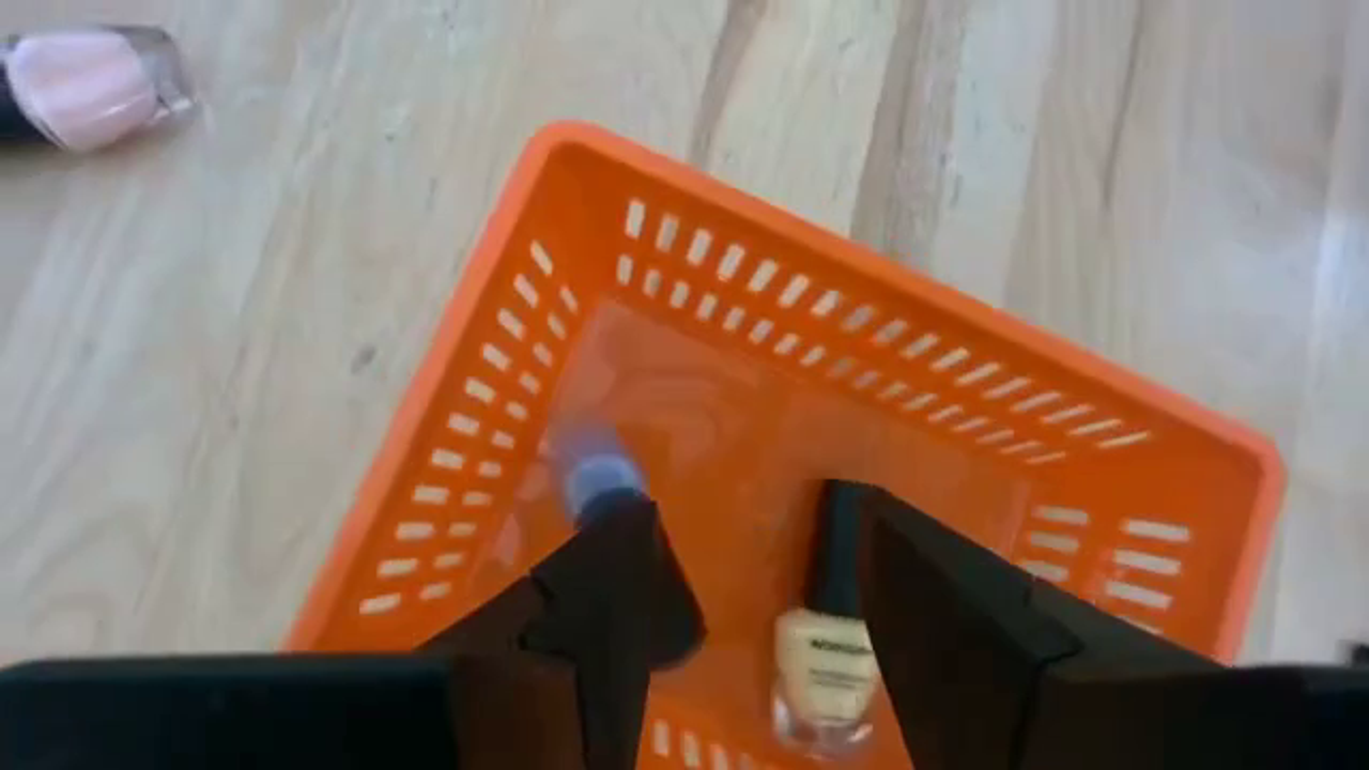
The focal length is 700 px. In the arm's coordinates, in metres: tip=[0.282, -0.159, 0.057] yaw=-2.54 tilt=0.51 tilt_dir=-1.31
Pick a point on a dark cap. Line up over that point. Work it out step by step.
Dark cap: pixel (835, 580)
Where the gripper would land: (686, 503)
Gap right in the image ≈ 0.031 m
Gap up in the image ≈ -0.018 m
Image right, in the arm's axes = (cos(yaw), sin(yaw)) = (cos(-2.54), sin(-2.54)) = (-0.824, -0.566)
Image up, in the arm's axes = (-sin(yaw), cos(yaw)) = (0.566, -0.824)
Move = gap right * image right + gap up * image up = 0.031 * (-0.824, -0.566) + (-0.018) * (0.566, -0.824) = (-0.036, -0.003) m
Target = tip + move = (0.282, -0.159) + (-0.036, -0.003) = (0.246, -0.162) m
Length of the move = sqrt((-0.036)^2 + (-0.003)^2) = 0.036 m
Lined up before moving (within 0.02 m)? 0.036 >= 0.02, so no
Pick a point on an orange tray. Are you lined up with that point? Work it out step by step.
Orange tray: pixel (664, 313)
Where the gripper would land: (686, 503)
Gap right in the image ≈ -0.006 m
Gap up in the image ≈ 0.046 m
Image right, in the arm's axes = (cos(yaw), sin(yaw)) = (cos(-2.54), sin(-2.54)) = (-0.824, -0.566)
Image up, in the arm's axes = (-sin(yaw), cos(yaw)) = (0.566, -0.824)
Move = gap right * image right + gap up * image up = -0.006 * (-0.824, -0.566) + 0.046 * (0.566, -0.824) = (0.031, -0.035) m
Target = tip + move = (0.282, -0.159) + (0.031, -0.035) = (0.313, -0.194) m
Length of the move = sqrt(0.031^2 + (-0.035)^2) = 0.047 m
Lined up (within 0.02 m)? 0.047 >= 0.02, so no
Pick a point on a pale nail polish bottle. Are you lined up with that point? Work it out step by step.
Pale nail polish bottle: pixel (824, 653)
Where the gripper would land: (686, 503)
Gap right in the image ≈ 0.029 m
Gap up in the image ≈ -0.033 m
Image right, in the arm's axes = (cos(yaw), sin(yaw)) = (cos(-2.54), sin(-2.54)) = (-0.824, -0.566)
Image up, in the arm's axes = (-sin(yaw), cos(yaw)) = (0.566, -0.824)
Move = gap right * image right + gap up * image up = 0.029 * (-0.824, -0.566) + (-0.033) * (0.566, -0.824) = (-0.043, 0.011) m
Target = tip + move = (0.282, -0.159) + (-0.043, 0.011) = (0.239, -0.148) m
Length of the move = sqrt((-0.043)^2 + 0.011^2) = 0.044 m
Lined up (within 0.02 m)? 0.044 >= 0.02, so no
